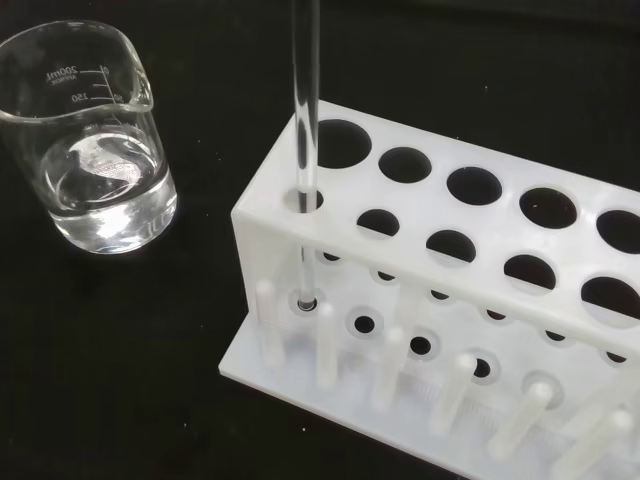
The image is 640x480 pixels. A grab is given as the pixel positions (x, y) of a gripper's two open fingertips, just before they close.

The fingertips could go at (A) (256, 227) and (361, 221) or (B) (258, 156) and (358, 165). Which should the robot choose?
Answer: B

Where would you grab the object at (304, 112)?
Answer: [[267, 161], [348, 167]]

